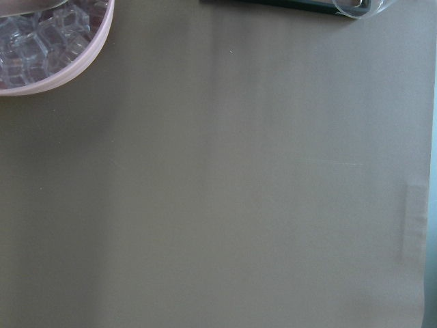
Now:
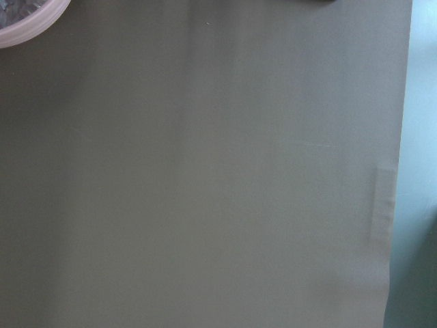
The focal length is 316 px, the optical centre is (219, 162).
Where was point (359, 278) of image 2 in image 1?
[392, 297]
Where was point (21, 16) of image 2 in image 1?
[61, 62]
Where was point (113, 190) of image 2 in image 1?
[146, 214]
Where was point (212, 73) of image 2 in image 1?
[236, 99]
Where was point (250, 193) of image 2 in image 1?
[278, 214]
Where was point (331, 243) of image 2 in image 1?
[361, 262]
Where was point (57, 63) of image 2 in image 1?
[92, 98]
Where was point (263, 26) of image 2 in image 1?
[285, 50]
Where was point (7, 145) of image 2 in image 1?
[50, 176]
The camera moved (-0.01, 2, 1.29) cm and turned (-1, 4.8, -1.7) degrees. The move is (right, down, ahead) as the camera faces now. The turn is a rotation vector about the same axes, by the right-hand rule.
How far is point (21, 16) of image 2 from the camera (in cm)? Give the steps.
In image 1: (61, 62)
Lens distortion: small
With the camera's turn undone = (61, 62) rotated by (1, -4.8, 1.7) degrees = (29, 46)
Disparity in y = 46 - 16 = 30 px
Pixels from centre = 46 - 162 = -116 px
Depth = (focal length × move down - pixels from centre × move ahead) / disparity = (316 × 2 - (-116) × 1.29) / 30 = (632 - (-149.64)) / 30 = 781.64 / 30 = 26.1 cm
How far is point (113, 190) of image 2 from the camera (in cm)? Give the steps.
In image 1: (146, 214)
Lens distortion: small
With the camera's turn undone = (146, 214) rotated by (1, -4.8, 1.7) degrees = (116, 207)
Disparity in y = 207 - 190 = 17 px
Pixels from centre = 207 - 162 = 45 px
Depth = (focal length × move down - pixels from centre × move ahead) / disparity = (316 × 2 - 45 × 1.29) / 17 = (632 - 58.05) / 17 = 573.95 / 17 = 33.8 cm
